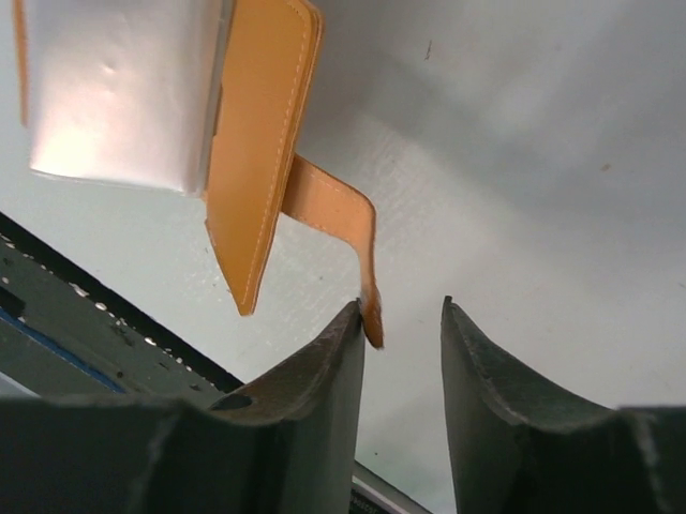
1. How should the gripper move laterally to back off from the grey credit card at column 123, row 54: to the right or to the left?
right
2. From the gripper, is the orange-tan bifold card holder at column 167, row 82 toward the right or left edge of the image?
left
